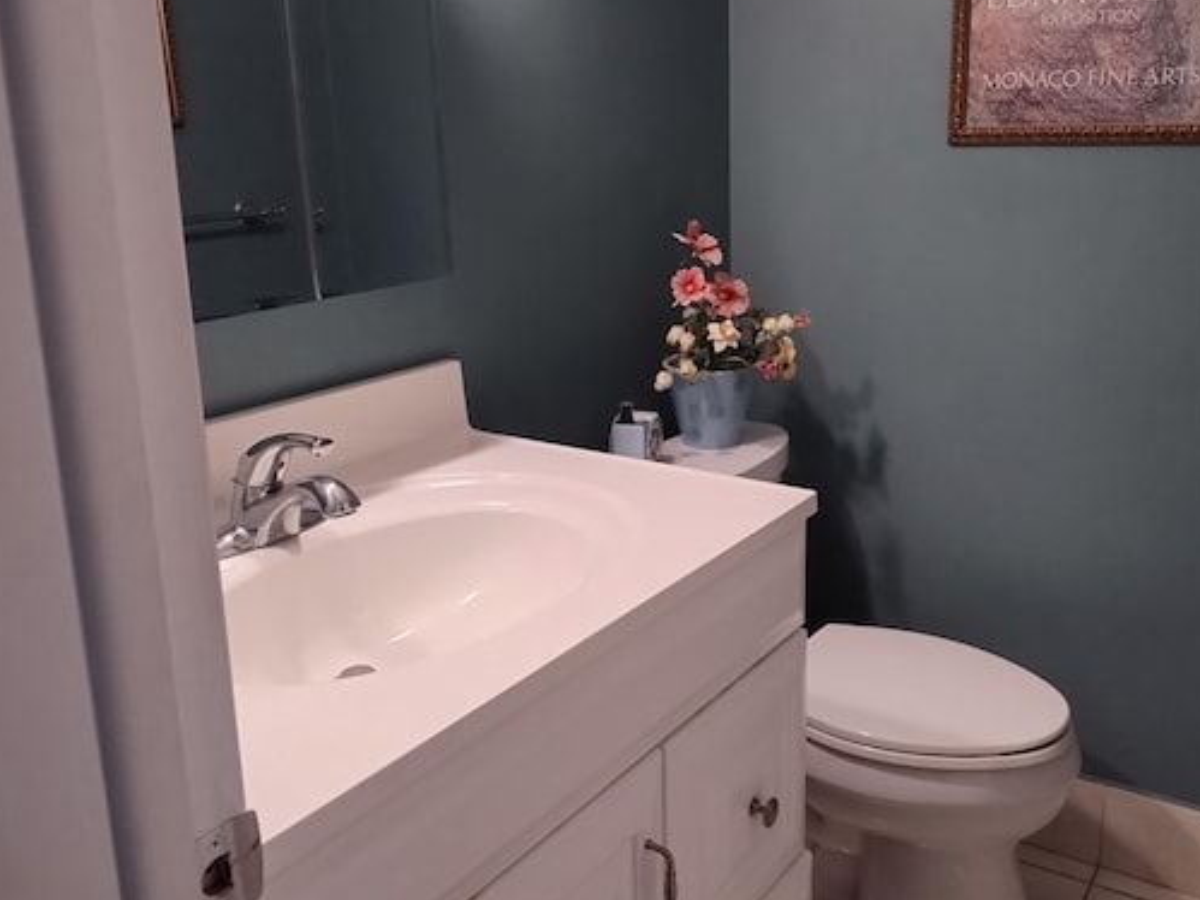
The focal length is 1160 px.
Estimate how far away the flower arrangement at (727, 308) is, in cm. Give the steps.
Endpoints: (695, 220), (695, 376)
Actual size ≈ 24.4 cm
Size in pixels = 376 − 220 = 156 px
Depth = focal length × actual size ÷ size in pixels = 1160 × 24.4 ÷ 156 = 181.4 cm
